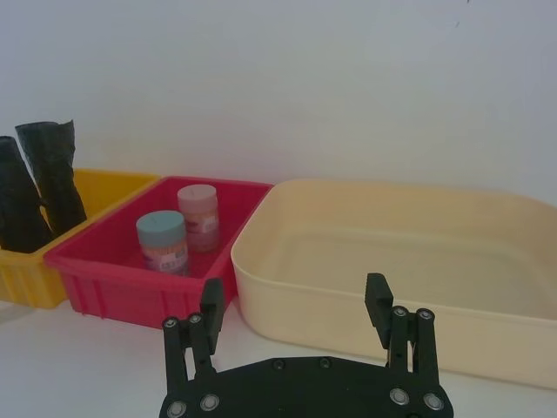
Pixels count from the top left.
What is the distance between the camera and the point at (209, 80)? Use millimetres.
Its depth is about 511 mm.

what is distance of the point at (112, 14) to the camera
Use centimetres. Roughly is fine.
It's roughly 50 cm from the lens.

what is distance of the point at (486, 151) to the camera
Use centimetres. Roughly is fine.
Roughly 47 cm.

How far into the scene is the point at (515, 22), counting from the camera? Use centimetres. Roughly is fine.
Depth: 41 cm.

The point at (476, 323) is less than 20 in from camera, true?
Yes

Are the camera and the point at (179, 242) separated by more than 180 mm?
Yes

